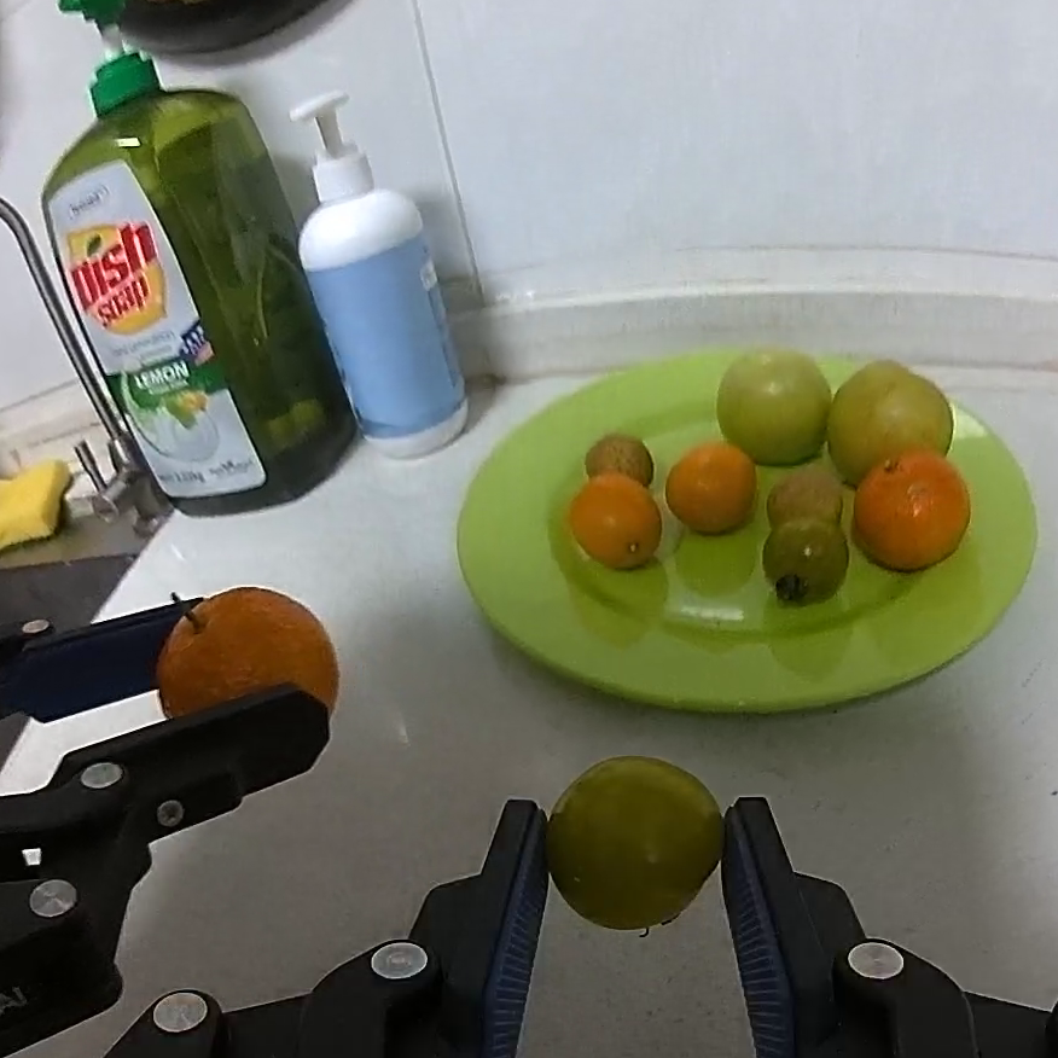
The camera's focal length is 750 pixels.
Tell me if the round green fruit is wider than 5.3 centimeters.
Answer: No.
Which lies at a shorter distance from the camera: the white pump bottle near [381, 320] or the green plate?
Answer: The green plate.
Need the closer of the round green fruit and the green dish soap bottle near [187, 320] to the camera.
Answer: The round green fruit.
